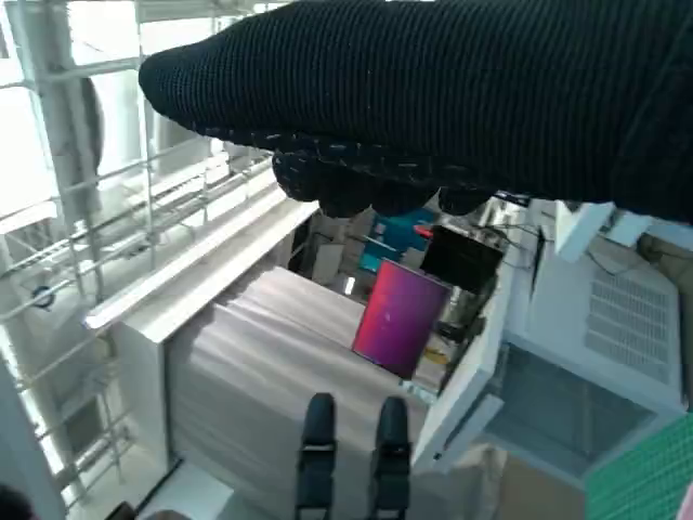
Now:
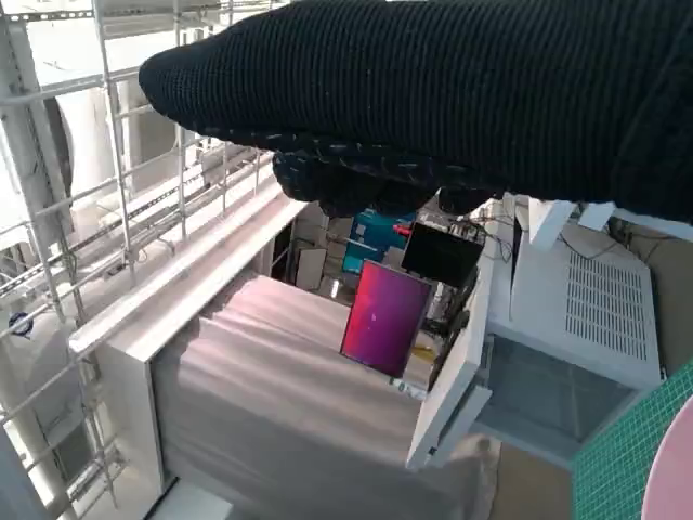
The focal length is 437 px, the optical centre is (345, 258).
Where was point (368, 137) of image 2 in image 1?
on the gripper
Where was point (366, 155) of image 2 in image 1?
on the gripper
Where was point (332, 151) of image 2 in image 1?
on the gripper
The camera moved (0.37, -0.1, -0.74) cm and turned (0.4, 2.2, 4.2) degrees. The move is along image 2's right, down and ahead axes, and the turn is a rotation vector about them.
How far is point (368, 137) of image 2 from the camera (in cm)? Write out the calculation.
In image 1: it moves with the camera, so can't triangulate
Depth ≈ 7.4 cm
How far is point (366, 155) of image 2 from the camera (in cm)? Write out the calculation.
In image 1: it moves with the camera, so can't triangulate
Depth ≈ 7.8 cm
